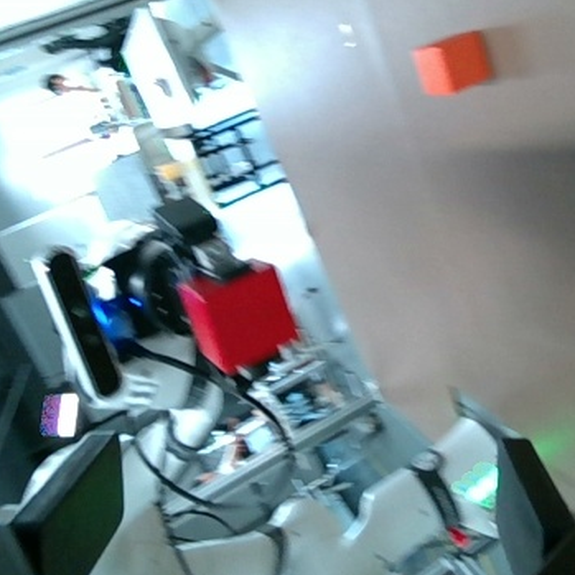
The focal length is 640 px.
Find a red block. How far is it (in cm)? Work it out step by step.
Location: (243, 320)
Edge pixels: (227, 280), (256, 364)
Size in the image = sqrt((256 - 227)^2 + (364 - 280)^2) = 89 px
Actual size: about 5.3 cm
Depth = focal length * actual size / size in the image = 640 * 5.3 / 89 = 38.1 cm
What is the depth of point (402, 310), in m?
1.212
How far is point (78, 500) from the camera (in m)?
0.126
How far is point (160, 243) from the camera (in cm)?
45.1
